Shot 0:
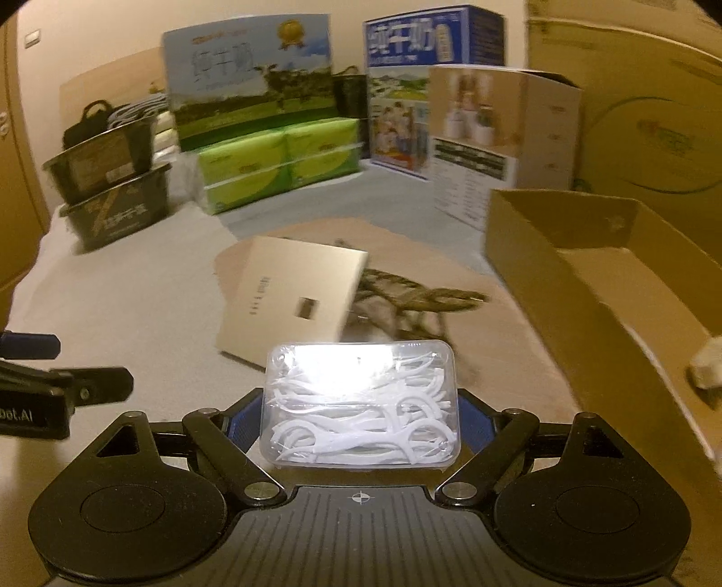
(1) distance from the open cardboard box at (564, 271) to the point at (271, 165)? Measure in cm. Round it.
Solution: 41
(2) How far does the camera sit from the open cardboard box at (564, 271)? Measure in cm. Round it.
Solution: 17
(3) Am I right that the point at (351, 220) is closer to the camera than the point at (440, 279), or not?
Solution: No.
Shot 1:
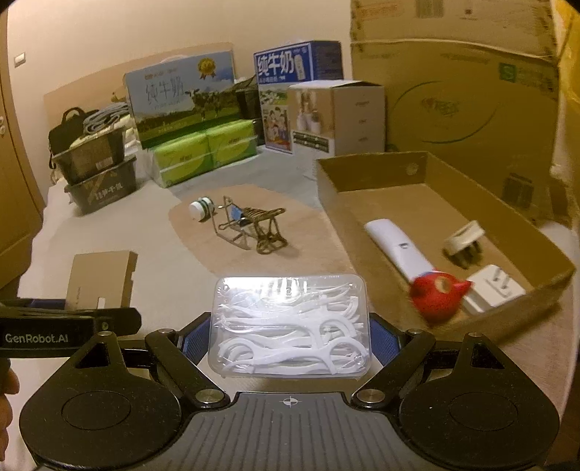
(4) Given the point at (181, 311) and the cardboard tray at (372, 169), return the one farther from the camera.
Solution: cardboard tray at (372, 169)
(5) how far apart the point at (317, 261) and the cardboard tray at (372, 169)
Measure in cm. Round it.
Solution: 22
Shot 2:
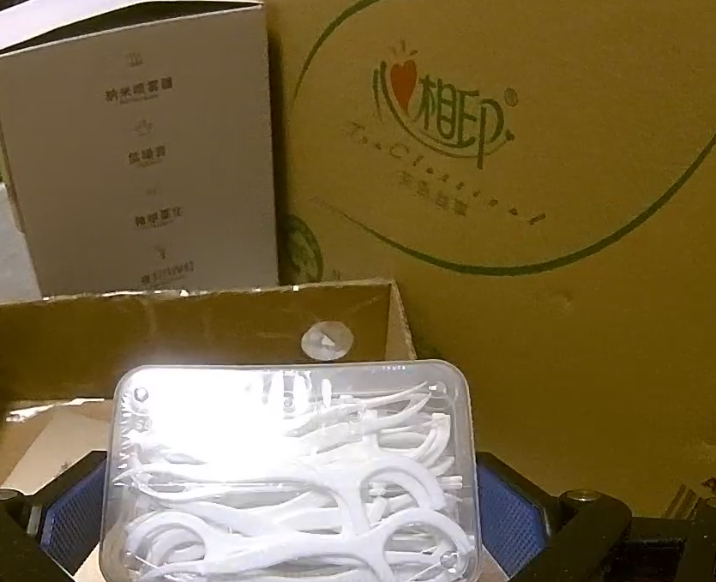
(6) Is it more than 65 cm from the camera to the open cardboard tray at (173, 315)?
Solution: No.
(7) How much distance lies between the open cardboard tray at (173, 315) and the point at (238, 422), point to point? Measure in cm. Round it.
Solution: 17
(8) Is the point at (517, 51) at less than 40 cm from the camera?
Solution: Yes.
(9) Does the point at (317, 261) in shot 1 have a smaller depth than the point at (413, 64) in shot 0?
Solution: Yes.
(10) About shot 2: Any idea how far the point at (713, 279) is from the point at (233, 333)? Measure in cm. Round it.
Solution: 21
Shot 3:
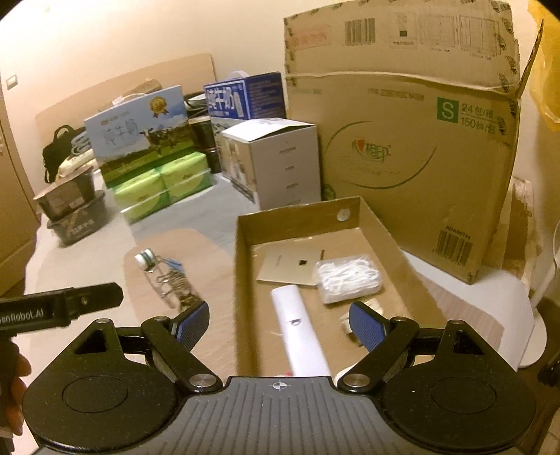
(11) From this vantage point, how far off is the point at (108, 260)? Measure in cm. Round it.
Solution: 48
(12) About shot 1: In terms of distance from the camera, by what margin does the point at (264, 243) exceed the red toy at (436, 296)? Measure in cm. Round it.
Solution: 18
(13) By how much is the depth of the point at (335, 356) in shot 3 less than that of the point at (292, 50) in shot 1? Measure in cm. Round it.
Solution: 22
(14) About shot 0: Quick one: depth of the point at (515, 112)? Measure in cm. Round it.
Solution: 24
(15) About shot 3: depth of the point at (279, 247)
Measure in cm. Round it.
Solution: 44
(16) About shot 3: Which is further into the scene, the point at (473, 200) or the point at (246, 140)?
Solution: point at (246, 140)
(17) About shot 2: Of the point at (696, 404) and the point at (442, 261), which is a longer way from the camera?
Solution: point at (442, 261)
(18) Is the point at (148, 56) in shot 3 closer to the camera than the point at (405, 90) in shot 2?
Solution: No.
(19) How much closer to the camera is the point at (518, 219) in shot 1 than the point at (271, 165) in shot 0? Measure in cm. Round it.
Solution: 19
